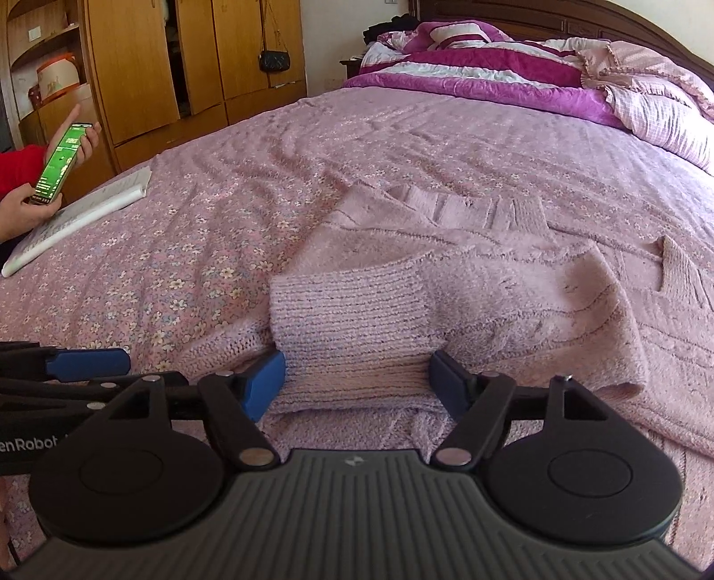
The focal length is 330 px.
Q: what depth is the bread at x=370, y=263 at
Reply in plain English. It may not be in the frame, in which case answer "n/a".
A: n/a
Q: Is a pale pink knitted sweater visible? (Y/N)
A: Y
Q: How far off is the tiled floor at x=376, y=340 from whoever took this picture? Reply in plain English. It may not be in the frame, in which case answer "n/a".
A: n/a
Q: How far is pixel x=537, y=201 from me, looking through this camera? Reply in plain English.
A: The depth is 27.6 centimeters.
